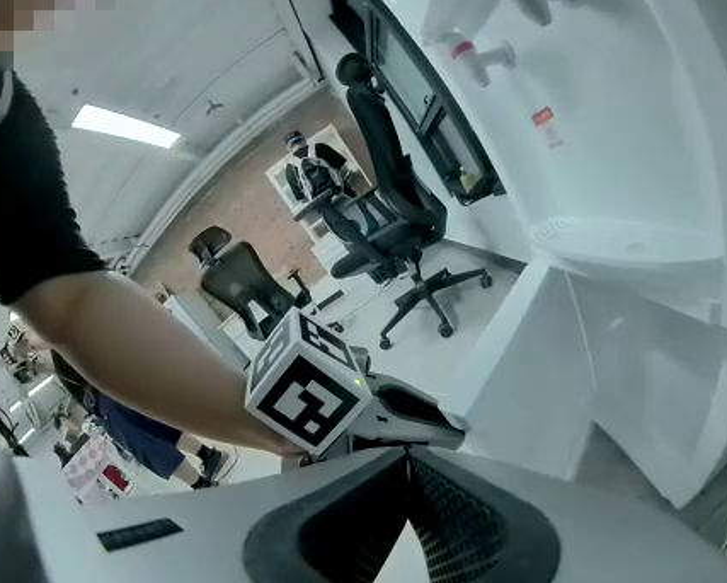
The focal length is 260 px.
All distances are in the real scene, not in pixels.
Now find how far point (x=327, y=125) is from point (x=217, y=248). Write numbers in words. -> two hundred thirty-six centimetres
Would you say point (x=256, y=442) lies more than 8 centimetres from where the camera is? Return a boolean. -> true
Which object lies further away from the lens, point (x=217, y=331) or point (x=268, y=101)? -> point (x=217, y=331)
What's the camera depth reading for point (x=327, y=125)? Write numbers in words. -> three hundred eleven centimetres
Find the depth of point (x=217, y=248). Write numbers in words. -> one hundred sixty-eight centimetres
